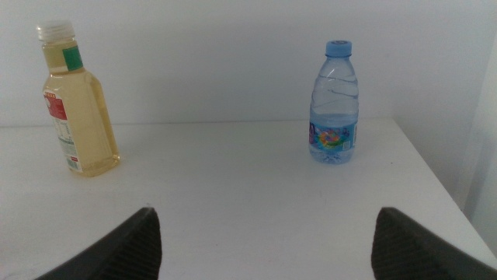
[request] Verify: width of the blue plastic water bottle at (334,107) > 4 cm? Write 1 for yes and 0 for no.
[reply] 1
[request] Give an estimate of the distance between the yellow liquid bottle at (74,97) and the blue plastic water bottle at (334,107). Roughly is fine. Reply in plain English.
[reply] Approximately 33 cm.
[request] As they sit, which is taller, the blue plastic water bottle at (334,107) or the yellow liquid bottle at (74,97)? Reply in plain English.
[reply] It's the yellow liquid bottle.
